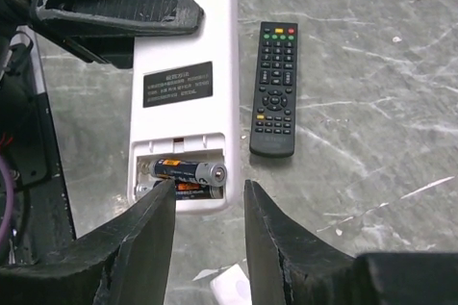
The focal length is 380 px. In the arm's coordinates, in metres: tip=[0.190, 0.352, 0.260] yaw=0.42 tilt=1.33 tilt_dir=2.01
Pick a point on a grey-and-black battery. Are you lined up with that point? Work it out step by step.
Grey-and-black battery: at (202, 173)
Going straight down, the gripper lands at: (212, 203)
Gap right in the picture ≈ -0.004 m
Gap up in the picture ≈ 0.011 m
Picture right, in the arm's axes = (cos(yaw), sin(yaw)) = (cos(0.42), sin(0.42)) = (0.913, 0.408)
Picture up, in the arm's axes = (-sin(yaw), cos(yaw)) = (-0.408, 0.913)
Move = gap right × picture right + gap up × picture up = -0.004 × (0.913, 0.408) + 0.011 × (-0.408, 0.913) = (-0.008, 0.008) m
New position = tip + move = (0.190, 0.352) + (-0.008, 0.008) = (0.182, 0.360) m
Length of the move = √((-0.008)² + 0.008²) = 0.011 m
Lined up (within 0.02 m)? 0.011 < 0.02, so yes
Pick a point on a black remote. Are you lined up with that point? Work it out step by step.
Black remote: at (273, 116)
Going straight down, the gripper lands at: (212, 203)
Gap right in the picture ≈ 0.044 m
Gap up in the picture ≈ 0.158 m
Picture right, in the arm's axes = (cos(yaw), sin(yaw)) = (cos(0.42), sin(0.42)) = (0.913, 0.408)
Picture up, in the arm's axes = (-sin(yaw), cos(yaw)) = (-0.408, 0.913)
Move = gap right × picture right + gap up × picture up = 0.044 × (0.913, 0.408) + 0.158 × (-0.408, 0.913) = (-0.024, 0.162) m
New position = tip + move = (0.190, 0.352) + (-0.024, 0.162) = (0.166, 0.514) m
Length of the move = √((-0.024)² + 0.162²) = 0.164 m
Lined up (within 0.02 m)? 0.164 ≥ 0.02, so no
